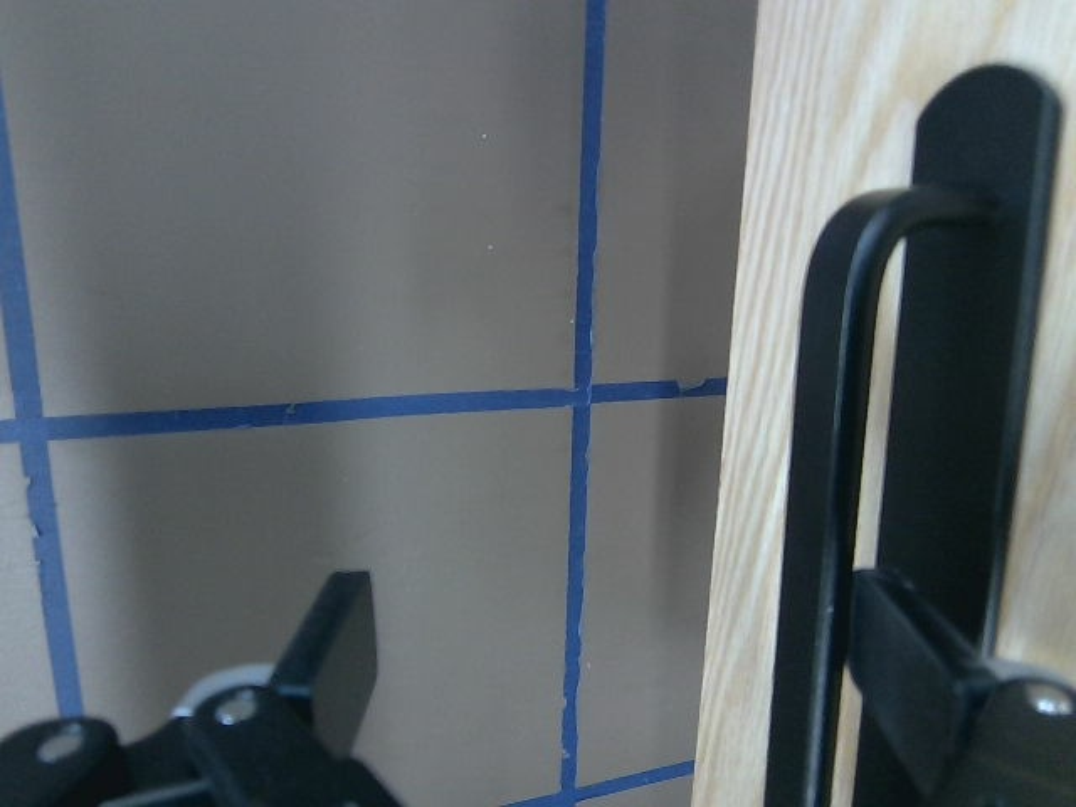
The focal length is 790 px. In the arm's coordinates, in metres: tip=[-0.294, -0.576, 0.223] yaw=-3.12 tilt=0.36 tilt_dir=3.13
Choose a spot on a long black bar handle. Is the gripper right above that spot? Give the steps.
Long black bar handle: pixel (858, 242)
Spot straight below the gripper: (416, 388)
Gap right in the image: about 0.035 m
Gap up in the image: about 0.069 m
Image right, in the arm's axes = (cos(yaw), sin(yaw)) = (cos(-3.12), sin(-3.12)) = (-1.000, -0.022)
Image up, in the arm's axes = (-sin(yaw), cos(yaw)) = (0.022, -1.000)
Move = gap right * image right + gap up * image up = 0.035 * (-1.000, -0.022) + 0.069 * (0.022, -1.000) = (-0.033, -0.070) m
Target = tip + move = (-0.294, -0.576) + (-0.033, -0.070) = (-0.327, -0.646) m
Length of the move = sqrt((-0.033)^2 + (-0.070)^2) = 0.077 m
Lined up (within 0.02 m)? 0.077 >= 0.02, so no
